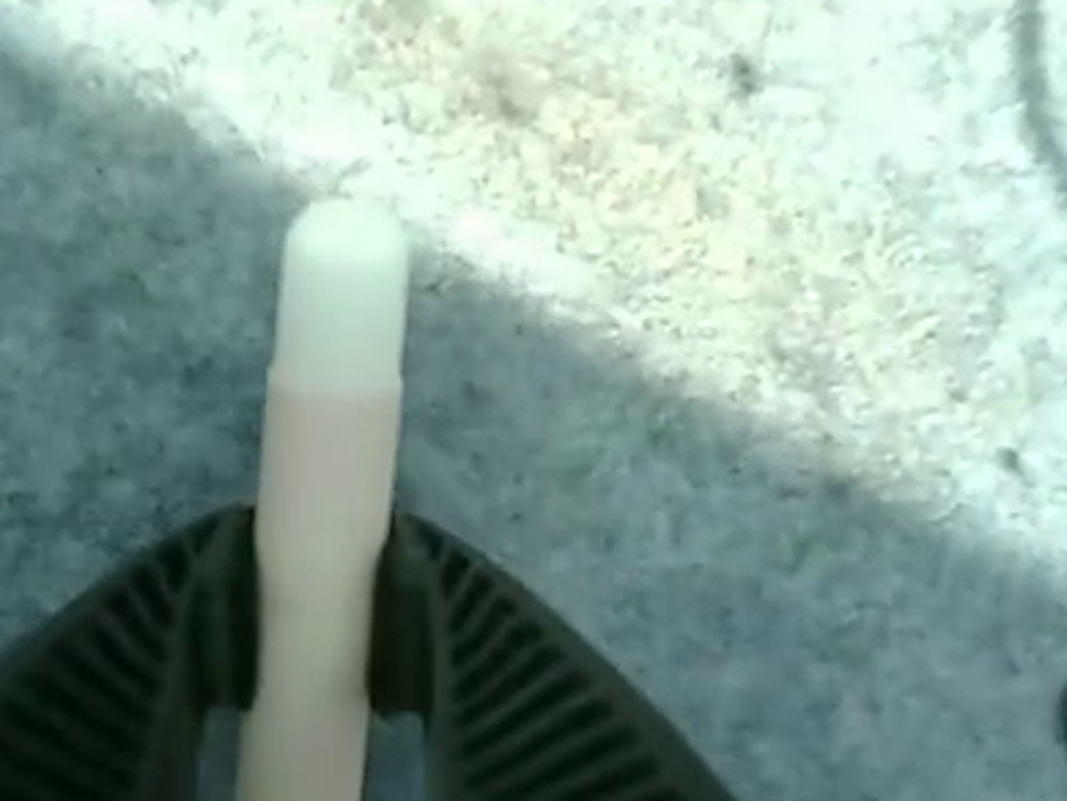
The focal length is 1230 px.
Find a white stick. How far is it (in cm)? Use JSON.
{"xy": [333, 418], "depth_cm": 12.1}
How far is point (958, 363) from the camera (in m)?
0.148
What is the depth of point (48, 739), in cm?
9.4
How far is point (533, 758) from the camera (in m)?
0.095
